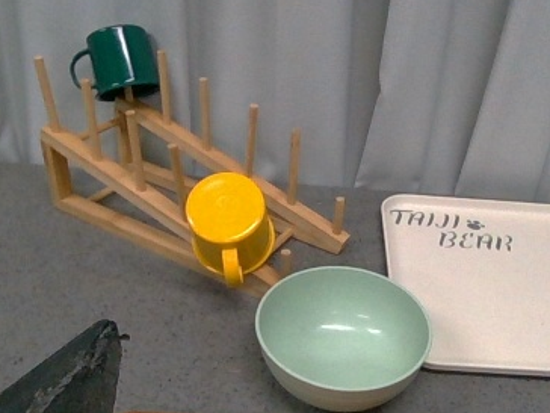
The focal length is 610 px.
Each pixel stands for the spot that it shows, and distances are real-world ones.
Query: How far is point column 325, row 186 located from point column 293, row 3? No need to be exact.
Result: About 23cm.
Query: How far away does point column 56, row 83 sit from the point where this was shot? No need to be exact.
Result: About 74cm.
Query: In three-dimensional space, how far apart are point column 0, row 176 and point column 108, row 20? No need to be exact.
Result: About 24cm.
